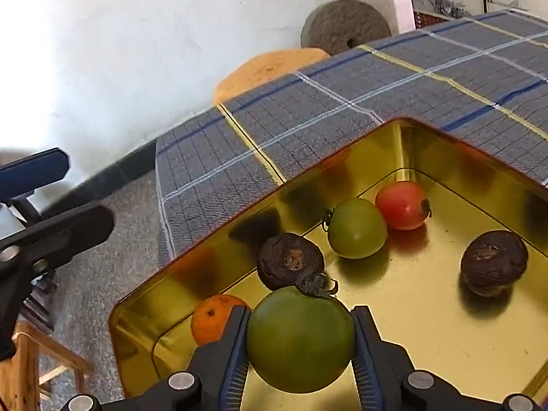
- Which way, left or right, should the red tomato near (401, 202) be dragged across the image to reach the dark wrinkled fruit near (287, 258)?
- Left.
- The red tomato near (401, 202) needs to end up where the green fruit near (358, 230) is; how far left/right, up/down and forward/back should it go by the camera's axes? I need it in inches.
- 1.1 inches to the left, then 0.7 inches down, then 0.3 inches back.
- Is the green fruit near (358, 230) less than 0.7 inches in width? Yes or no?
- No.
